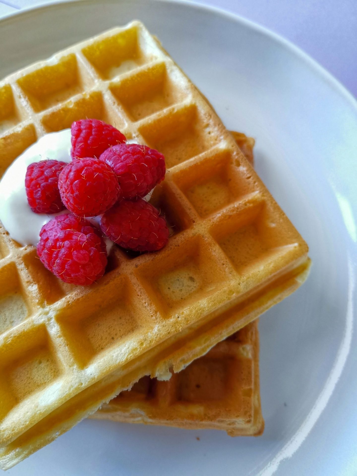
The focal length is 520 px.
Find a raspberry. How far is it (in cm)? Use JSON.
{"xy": [72, 249], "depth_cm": 16.6}
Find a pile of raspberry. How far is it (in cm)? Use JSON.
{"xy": [96, 194], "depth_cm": 16.0}
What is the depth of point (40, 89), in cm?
22.2
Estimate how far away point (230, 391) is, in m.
0.213
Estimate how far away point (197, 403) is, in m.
0.212
